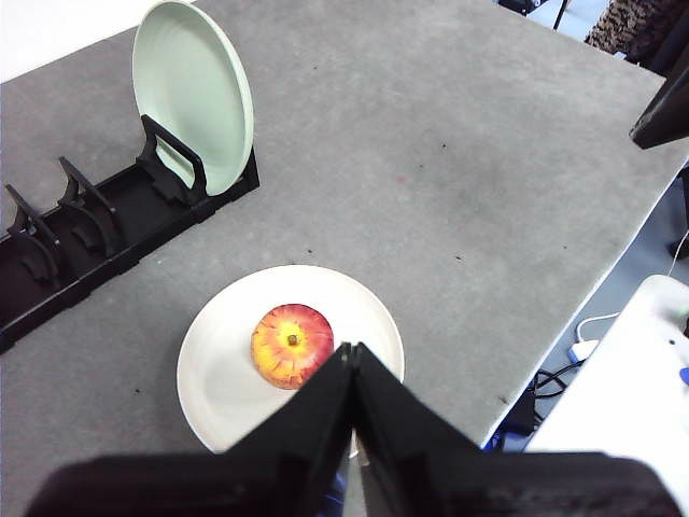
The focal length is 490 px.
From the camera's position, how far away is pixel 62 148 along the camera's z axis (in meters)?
0.626

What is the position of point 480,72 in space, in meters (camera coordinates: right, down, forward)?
(0.197, -0.288, 0.755)

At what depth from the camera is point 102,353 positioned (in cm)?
46.4

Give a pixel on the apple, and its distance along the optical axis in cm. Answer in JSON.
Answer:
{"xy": [290, 346], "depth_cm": 43.3}

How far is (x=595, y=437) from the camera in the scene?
16.79 inches

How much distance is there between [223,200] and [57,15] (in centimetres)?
42.3

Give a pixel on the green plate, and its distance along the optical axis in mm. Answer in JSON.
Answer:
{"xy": [194, 93], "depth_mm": 547}

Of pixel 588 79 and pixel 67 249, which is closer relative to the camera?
pixel 67 249

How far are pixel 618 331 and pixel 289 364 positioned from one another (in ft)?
1.076

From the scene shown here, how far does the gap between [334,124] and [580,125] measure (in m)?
0.344

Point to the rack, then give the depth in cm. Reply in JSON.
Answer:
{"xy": [109, 226], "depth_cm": 52.5}

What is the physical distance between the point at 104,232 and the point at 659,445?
56.4 centimetres

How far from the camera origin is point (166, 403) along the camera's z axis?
0.440 m

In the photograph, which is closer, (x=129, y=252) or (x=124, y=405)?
(x=124, y=405)

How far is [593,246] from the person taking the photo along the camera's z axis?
1.831 feet

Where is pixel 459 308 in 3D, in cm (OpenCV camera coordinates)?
(11.0, 5.1, 50.4)

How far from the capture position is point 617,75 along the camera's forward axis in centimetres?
75.9

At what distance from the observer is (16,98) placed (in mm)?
682

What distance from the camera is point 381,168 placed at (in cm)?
62.4

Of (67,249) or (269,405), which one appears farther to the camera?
(67,249)
